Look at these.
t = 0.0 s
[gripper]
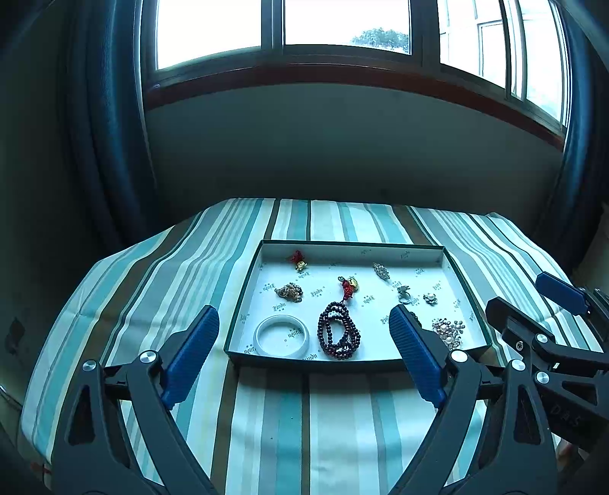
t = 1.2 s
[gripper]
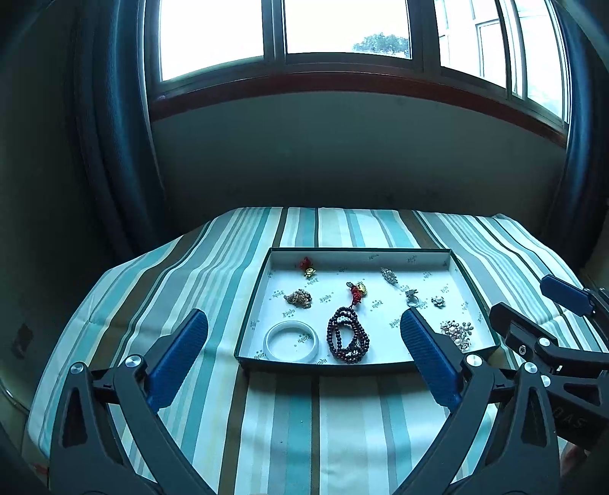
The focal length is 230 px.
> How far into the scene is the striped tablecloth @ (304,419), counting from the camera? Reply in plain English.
I'd estimate 19.8 centimeters.
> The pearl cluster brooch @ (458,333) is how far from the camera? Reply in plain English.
Its depth is about 24.7 centimeters.
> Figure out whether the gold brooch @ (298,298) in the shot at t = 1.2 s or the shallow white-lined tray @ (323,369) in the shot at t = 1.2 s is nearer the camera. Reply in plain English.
The shallow white-lined tray, it seems.
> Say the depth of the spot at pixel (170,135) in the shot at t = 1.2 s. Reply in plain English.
71.5 centimeters.
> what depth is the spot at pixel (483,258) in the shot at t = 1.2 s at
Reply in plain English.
38.9 centimeters from the camera.
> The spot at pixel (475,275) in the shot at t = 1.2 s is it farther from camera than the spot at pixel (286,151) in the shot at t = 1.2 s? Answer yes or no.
no
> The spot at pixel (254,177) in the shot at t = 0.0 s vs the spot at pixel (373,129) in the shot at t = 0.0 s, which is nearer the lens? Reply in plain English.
Pretty sure it's the spot at pixel (373,129) in the shot at t = 0.0 s.
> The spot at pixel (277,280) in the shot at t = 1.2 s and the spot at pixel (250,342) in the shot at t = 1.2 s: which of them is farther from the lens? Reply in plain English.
The spot at pixel (277,280) in the shot at t = 1.2 s, it's more distant.
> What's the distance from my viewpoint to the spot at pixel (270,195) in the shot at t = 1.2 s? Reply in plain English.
84.6 centimeters from the camera.
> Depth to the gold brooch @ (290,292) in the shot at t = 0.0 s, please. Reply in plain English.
Its depth is about 33.0 centimeters.
